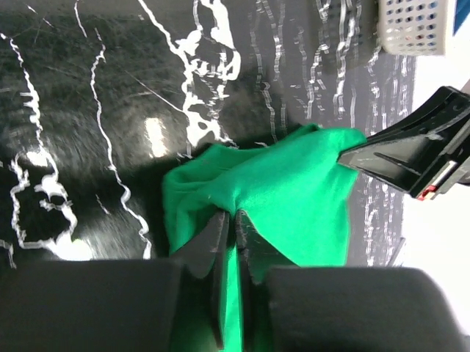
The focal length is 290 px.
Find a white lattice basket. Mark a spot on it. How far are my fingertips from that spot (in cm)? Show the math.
Where the fingertips would meet: pixel (232, 215), depth ≈ 14.9 cm
White lattice basket: pixel (415, 27), depth ≈ 35.3 cm
Ahead = object depth − fingertip depth = 35.3 − 14.9 = 20.4 cm
Right of the fingertips ≈ 22.5 cm
Down from the fingertips ≈ -20.8 cm
Distance = √(ahead² + right² + down²) = √(20.4² + 22.5² + (-20.8)²) = 36.8 cm
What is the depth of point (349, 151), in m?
0.291
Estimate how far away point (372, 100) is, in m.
0.426
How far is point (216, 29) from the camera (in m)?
0.183
